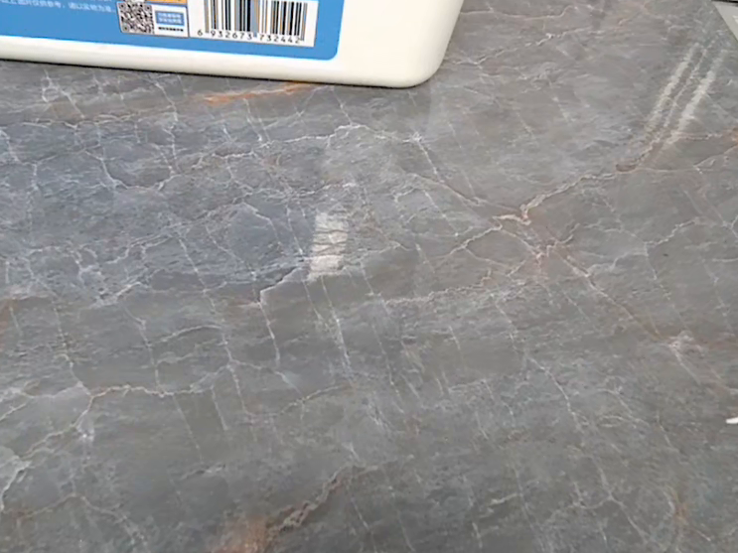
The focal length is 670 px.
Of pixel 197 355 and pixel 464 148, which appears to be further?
pixel 464 148

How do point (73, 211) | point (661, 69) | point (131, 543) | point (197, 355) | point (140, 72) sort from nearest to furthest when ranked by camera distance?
point (131, 543), point (197, 355), point (73, 211), point (140, 72), point (661, 69)

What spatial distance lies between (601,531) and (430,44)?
17.6cm

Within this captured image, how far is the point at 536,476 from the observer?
0.200 m

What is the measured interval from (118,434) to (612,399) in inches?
5.97

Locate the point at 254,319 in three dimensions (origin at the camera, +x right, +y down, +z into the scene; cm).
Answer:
(-3.7, 1.3, 21.5)

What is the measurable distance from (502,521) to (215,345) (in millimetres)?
97

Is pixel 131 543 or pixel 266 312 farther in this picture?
pixel 266 312

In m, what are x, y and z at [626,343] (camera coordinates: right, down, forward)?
(0.086, 0.021, 0.235)

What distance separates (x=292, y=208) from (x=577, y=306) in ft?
0.348

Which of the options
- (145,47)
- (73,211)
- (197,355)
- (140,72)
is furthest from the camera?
(140,72)

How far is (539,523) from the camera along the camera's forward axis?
0.191m

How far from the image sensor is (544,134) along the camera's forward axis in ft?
0.968

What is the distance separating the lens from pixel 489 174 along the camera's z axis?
274 mm

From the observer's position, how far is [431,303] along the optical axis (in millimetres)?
231

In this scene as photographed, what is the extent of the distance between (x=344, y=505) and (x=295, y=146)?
13.5cm

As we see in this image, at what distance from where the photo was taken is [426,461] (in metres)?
0.196

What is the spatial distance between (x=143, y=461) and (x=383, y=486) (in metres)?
0.067

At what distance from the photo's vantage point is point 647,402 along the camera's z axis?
0.222 meters

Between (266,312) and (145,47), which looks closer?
(266,312)

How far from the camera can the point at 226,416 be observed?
194 millimetres

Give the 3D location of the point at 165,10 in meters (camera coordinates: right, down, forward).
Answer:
(-0.074, -0.089, 0.236)

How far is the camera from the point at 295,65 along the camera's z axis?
26.4cm
